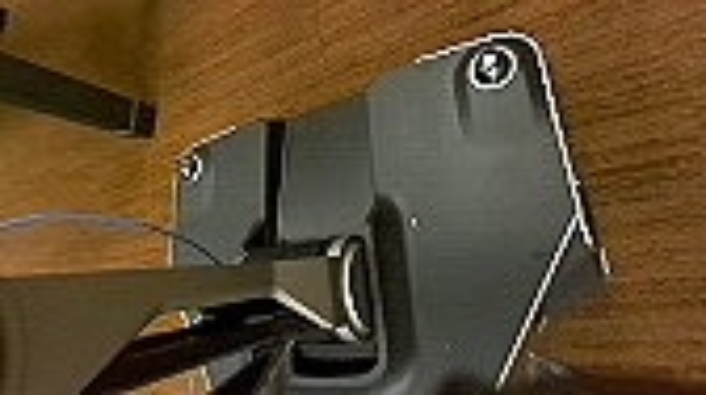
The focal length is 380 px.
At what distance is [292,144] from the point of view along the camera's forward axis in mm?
658

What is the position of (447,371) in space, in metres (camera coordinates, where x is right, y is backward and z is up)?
(0.106, -0.417, -0.194)

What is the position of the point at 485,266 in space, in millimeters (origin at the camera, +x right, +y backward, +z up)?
(150, -424, -79)

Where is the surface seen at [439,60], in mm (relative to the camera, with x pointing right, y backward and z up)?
(116, -501, 181)

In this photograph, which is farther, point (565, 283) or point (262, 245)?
point (262, 245)

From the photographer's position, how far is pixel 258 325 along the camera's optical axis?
369mm

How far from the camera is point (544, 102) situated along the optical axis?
43.5cm

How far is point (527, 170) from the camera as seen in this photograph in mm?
429

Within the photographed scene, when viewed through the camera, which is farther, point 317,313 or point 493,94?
point 493,94

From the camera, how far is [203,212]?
2.186 ft

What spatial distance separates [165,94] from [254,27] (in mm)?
302

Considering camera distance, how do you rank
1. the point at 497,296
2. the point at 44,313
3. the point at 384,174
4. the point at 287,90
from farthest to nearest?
the point at 287,90, the point at 384,174, the point at 497,296, the point at 44,313

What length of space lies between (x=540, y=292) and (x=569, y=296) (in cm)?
4.9

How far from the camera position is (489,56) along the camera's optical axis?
46.2 cm

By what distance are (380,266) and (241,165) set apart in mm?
319

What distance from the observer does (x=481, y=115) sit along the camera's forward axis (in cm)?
46.3

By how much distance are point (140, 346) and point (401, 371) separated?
0.936 ft

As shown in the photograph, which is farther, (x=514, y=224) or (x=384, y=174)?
(x=384, y=174)

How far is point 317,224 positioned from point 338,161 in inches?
4.10

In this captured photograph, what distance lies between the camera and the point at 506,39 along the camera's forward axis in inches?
18.20

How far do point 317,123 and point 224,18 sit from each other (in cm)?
49.0

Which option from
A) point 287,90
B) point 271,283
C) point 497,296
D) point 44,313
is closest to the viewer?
point 44,313

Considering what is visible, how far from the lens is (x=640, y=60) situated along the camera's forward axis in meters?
0.48
